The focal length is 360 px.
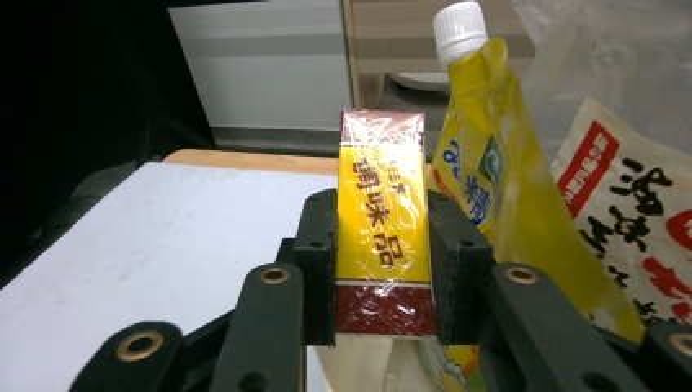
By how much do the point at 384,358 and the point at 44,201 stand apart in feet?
4.923

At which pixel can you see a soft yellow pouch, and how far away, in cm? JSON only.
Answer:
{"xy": [490, 172], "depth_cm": 14.3}

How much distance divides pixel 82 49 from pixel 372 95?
1123 millimetres

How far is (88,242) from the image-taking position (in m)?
0.390

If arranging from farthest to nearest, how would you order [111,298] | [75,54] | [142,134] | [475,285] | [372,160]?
[142,134], [75,54], [111,298], [372,160], [475,285]

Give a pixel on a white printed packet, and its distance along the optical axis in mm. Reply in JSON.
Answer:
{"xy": [627, 213], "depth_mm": 128}

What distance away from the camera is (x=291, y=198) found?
40.9 cm

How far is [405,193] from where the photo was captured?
100 millimetres

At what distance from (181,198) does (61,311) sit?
0.162m

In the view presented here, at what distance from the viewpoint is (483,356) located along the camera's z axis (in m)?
0.074

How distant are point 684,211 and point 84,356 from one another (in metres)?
0.386

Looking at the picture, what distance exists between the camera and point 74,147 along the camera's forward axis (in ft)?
4.234

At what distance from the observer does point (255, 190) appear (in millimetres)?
429

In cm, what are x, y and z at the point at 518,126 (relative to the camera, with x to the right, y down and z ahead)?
(5.6, -2.2, 11.4)

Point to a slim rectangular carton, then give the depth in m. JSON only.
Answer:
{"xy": [384, 237], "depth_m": 0.094}

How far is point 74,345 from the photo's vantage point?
0.972ft

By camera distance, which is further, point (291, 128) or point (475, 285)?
point (291, 128)

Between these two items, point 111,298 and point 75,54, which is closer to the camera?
point 111,298

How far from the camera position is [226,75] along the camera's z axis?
147.5 cm

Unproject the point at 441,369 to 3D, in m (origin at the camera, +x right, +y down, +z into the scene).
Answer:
(0.053, 0.096, 0.195)
